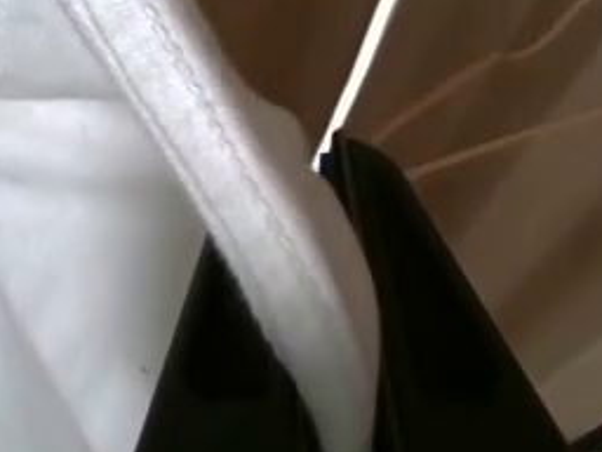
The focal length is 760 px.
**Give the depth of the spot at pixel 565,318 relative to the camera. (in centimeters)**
The camera is 96.6 centimeters from the spot at pixel 565,318.

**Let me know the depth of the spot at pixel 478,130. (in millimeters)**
Looks like 889 millimeters.

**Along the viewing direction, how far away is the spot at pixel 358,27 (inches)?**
Approximately 33.6 inches.

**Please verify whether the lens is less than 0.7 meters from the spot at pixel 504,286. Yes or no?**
no

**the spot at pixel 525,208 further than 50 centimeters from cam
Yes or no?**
yes

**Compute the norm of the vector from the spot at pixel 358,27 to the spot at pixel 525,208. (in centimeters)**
Best guess: 29.0 centimeters.

